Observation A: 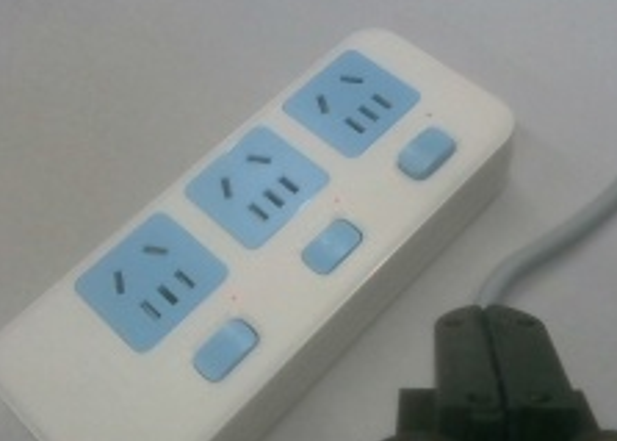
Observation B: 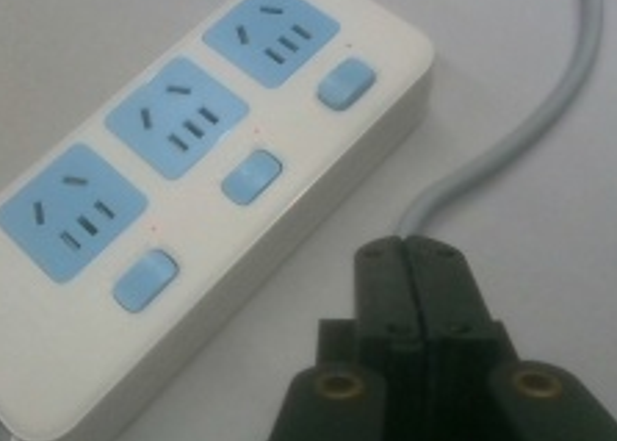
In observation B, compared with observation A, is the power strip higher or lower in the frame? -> Higher
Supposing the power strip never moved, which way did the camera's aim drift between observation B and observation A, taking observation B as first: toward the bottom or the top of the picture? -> The top
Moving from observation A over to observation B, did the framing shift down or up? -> Down
